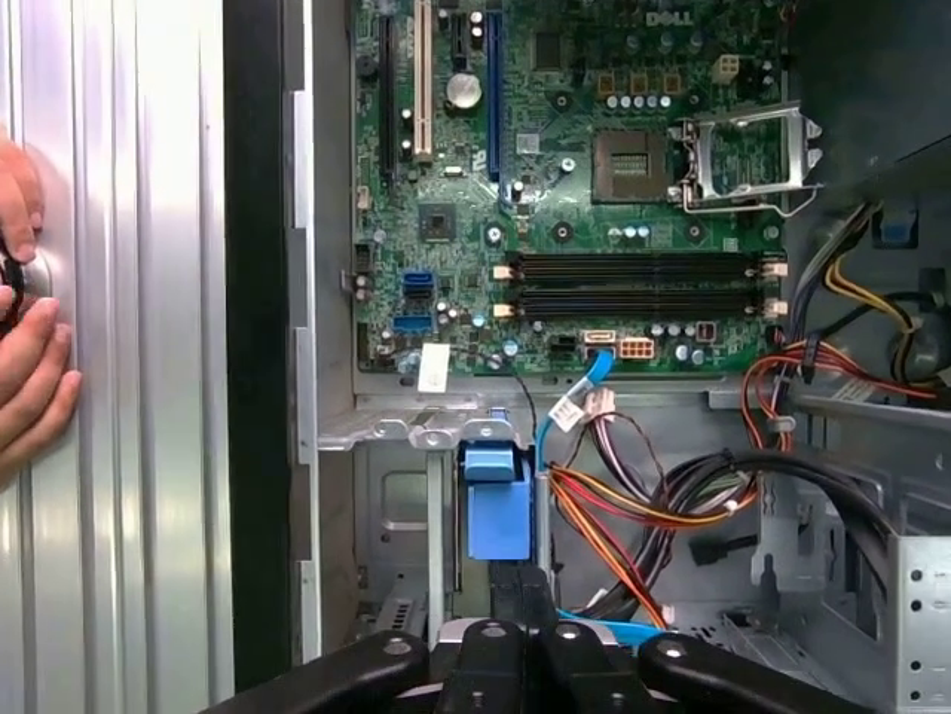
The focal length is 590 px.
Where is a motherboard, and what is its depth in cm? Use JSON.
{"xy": [559, 207], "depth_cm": 33.8}
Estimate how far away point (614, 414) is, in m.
0.317
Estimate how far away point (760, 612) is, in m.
0.351
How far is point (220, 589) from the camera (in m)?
0.367
